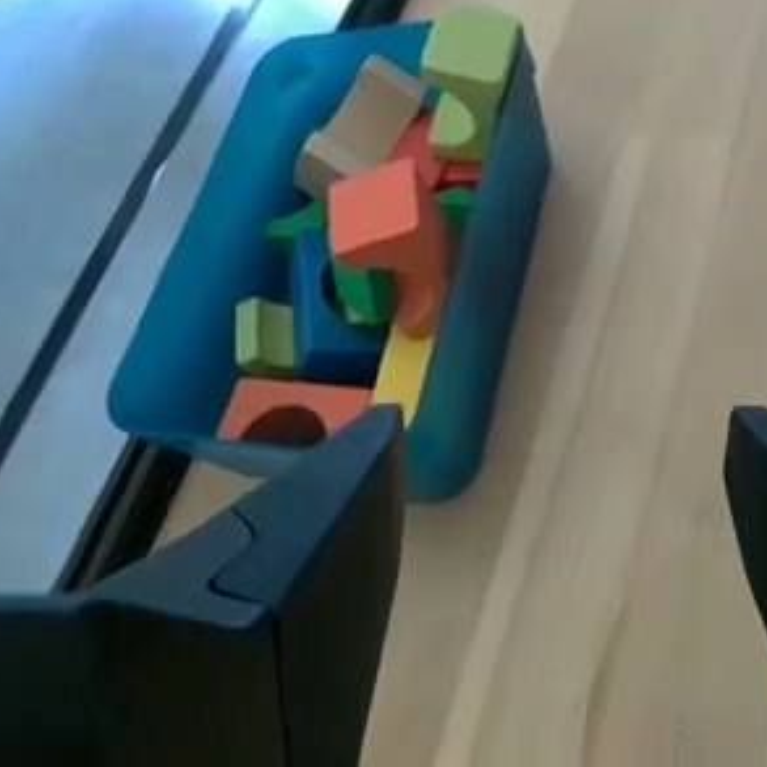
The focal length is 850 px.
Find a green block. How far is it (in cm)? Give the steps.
Location: (265, 346)
Edges: (265, 302), (265, 375)
Span in the image = 375 − 302 = 73 px
True span ≈ 3.0 cm
Depth = focal length × true span / span in the image = 850 × 3.0 / 73 = 34.9 cm
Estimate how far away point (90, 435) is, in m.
1.60
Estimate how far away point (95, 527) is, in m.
0.34
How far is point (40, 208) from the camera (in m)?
2.04
